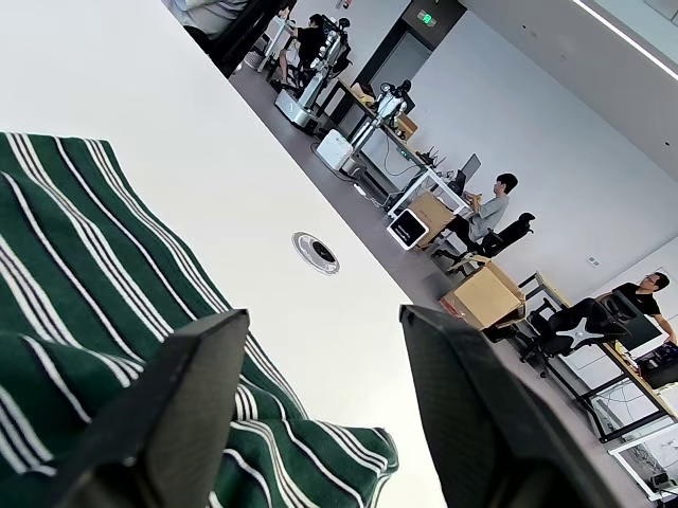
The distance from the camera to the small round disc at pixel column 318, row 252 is 36.9 centimetres.
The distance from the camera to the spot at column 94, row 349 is 13.3 centimetres.
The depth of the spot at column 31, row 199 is 15.9 centimetres.
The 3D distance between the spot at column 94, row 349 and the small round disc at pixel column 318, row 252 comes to 25.6 centimetres.
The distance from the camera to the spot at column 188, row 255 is 22.3 centimetres.
